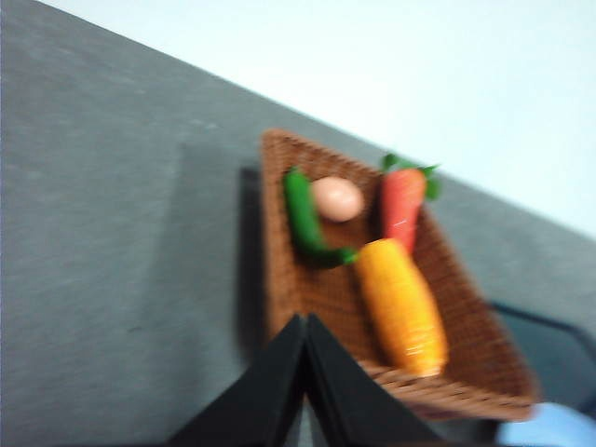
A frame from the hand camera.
The spot at (x=441, y=404) or the spot at (x=282, y=154): which one is nearer the camera? Answer: the spot at (x=441, y=404)
Along the viewing direction, how far away is the spot at (x=451, y=66)? (Unit: millimeters) Answer: roughly 731 mm
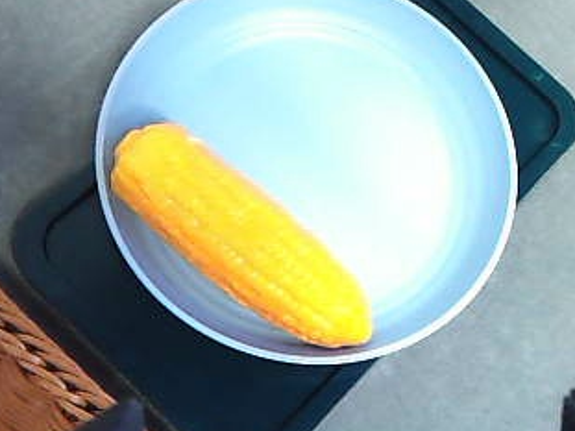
Along the viewing direction, how far away is the spot at (x=169, y=270)? (Unit: millimeters) Answer: roughly 388 mm
